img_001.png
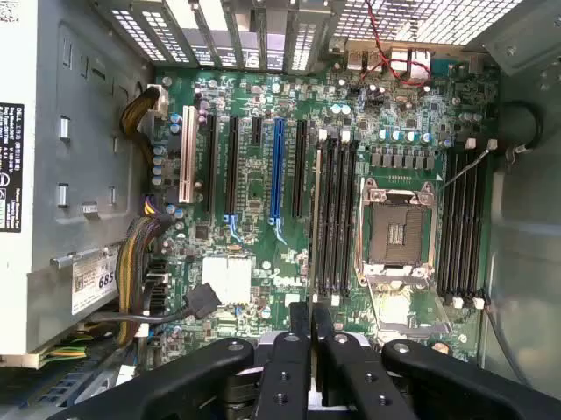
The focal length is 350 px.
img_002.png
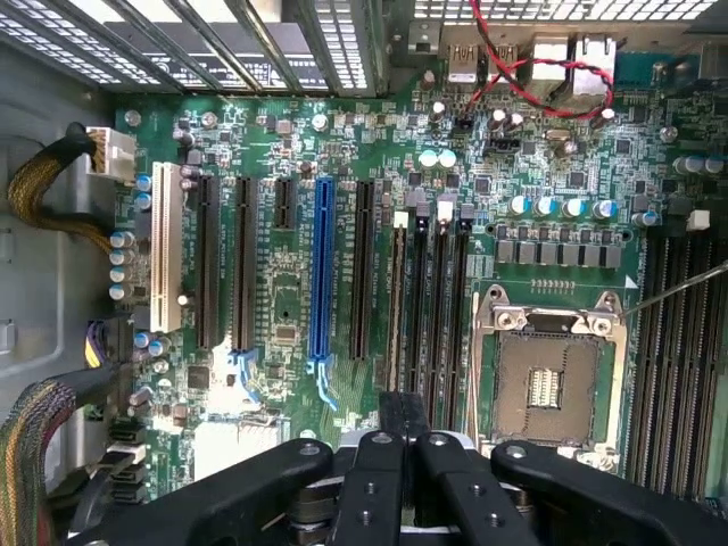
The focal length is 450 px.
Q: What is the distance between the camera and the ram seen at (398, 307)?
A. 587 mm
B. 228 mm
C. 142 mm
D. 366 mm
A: B
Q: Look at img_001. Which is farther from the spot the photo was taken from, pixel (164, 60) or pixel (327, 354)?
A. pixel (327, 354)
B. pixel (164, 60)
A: B
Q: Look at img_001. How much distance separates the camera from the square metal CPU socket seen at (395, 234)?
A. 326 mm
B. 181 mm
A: A
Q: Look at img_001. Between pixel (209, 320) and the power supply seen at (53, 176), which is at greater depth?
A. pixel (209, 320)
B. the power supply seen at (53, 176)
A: A
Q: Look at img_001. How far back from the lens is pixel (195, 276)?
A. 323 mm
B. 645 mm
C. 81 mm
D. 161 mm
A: A
